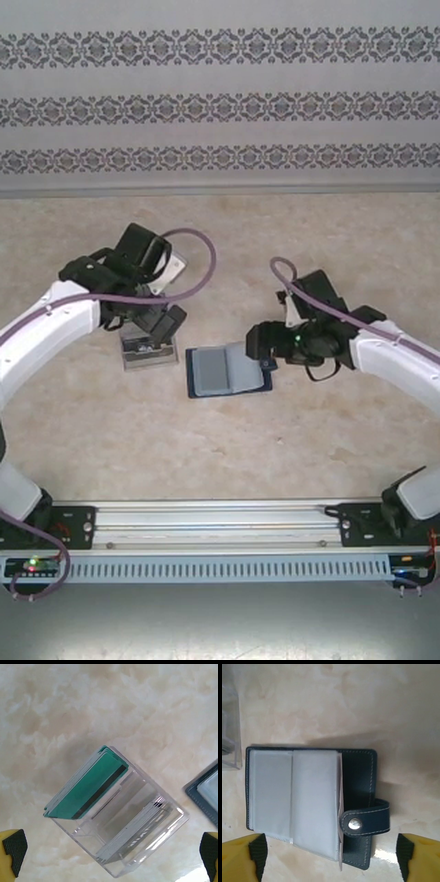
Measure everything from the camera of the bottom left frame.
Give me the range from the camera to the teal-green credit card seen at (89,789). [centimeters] The depth is 18.6 cm.
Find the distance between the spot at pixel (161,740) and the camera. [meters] It's roughly 0.228 m from the lens.
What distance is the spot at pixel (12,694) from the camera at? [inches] I'd say 11.3 in.
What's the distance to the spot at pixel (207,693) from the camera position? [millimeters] I'd say 217 mm.
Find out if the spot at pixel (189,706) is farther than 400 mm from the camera no
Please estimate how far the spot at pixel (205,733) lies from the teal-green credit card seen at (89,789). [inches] About 6.1 in.
